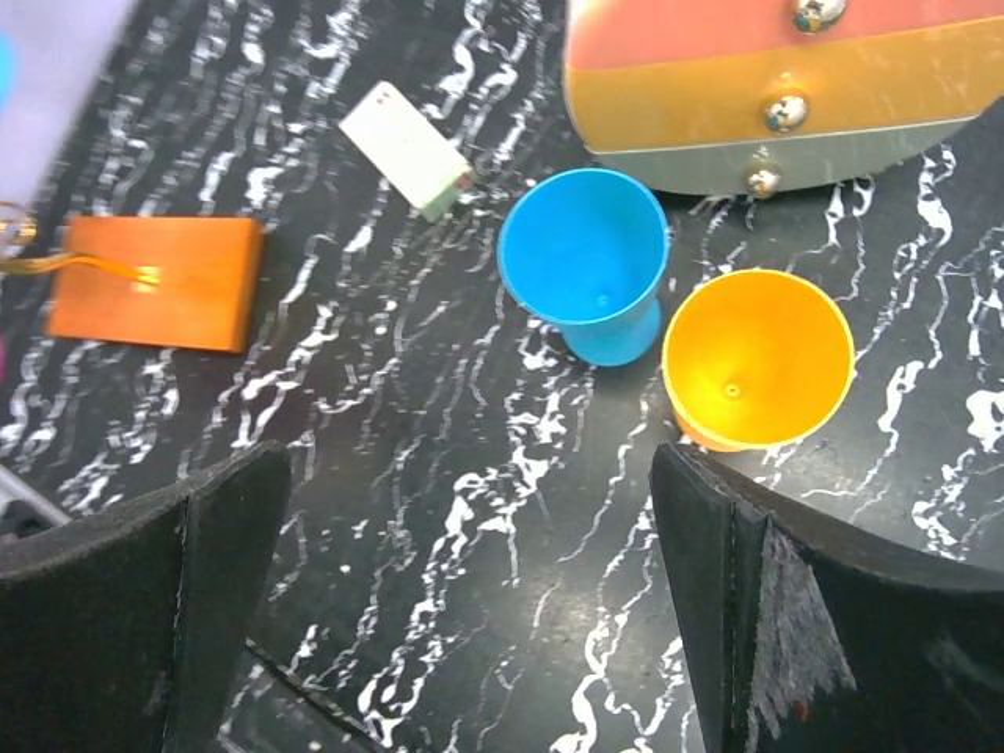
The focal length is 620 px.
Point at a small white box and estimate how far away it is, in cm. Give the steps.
Location: (405, 148)
Edge pixels: (382, 174), (432, 126)
Apparent size = √((432 − 382)² + (174 − 126)²) = 69 px
Actual size ≈ 5.5 cm
Depth = focal length × actual size / apparent size = 620 × 5.5 / 69 = 49.4 cm
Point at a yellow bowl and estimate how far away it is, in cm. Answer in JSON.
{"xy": [758, 349], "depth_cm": 35.0}
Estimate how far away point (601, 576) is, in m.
0.44
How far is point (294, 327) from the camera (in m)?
0.54
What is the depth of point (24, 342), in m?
0.62
